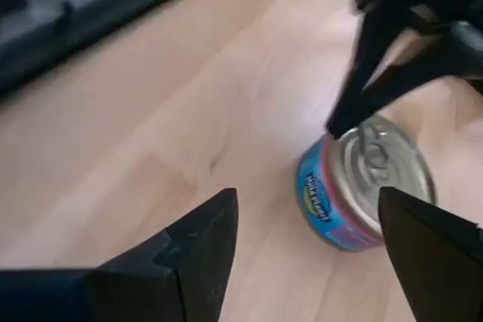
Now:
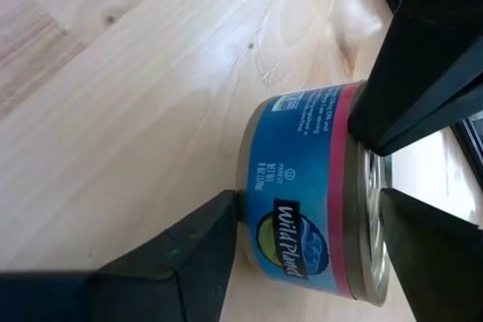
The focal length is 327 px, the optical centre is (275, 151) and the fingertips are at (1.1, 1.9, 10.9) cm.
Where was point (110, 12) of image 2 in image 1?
[212, 160]
